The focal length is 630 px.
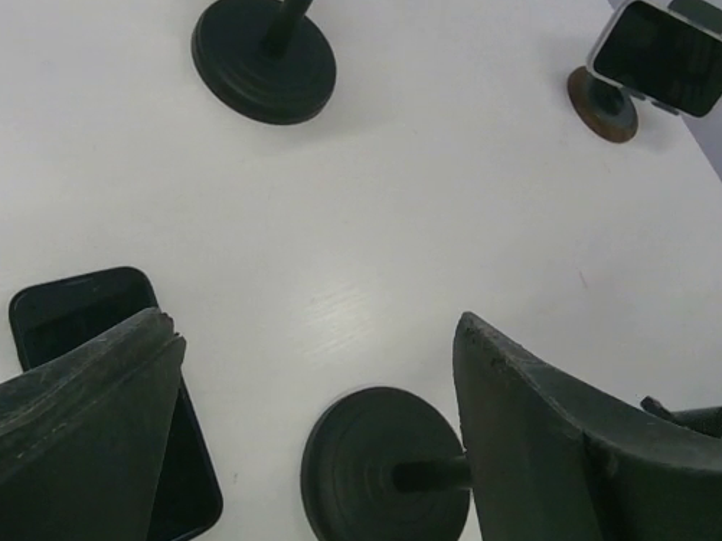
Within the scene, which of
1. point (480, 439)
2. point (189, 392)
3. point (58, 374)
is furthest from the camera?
point (189, 392)

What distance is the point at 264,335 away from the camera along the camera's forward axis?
0.387m

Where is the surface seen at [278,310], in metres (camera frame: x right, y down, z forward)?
(-0.053, 0.025, 0.398)

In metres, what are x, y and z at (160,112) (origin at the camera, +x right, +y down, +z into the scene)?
(-0.135, -0.106, 0.410)

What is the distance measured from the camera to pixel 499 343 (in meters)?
0.116

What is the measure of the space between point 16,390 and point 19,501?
0.074ft

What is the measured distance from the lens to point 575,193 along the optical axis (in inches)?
23.19

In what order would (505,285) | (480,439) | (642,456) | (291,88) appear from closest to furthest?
1. (642,456)
2. (480,439)
3. (291,88)
4. (505,285)

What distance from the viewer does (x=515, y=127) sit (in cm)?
58.2

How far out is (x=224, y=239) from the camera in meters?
0.398

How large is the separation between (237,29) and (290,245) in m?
0.165

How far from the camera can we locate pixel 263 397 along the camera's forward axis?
0.372 metres

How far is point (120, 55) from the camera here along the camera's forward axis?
411 millimetres

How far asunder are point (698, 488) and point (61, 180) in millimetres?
379

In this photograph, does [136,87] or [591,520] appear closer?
[591,520]

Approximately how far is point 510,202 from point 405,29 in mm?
183

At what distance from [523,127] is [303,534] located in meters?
0.411

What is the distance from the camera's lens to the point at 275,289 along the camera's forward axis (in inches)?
15.84

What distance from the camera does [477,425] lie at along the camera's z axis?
12.1 centimetres

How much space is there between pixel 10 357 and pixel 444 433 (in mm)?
259

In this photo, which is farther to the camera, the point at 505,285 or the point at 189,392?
the point at 505,285

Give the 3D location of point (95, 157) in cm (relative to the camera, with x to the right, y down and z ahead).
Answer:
(-16.4, -7.0, 37.7)

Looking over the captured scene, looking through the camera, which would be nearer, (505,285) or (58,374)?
(58,374)
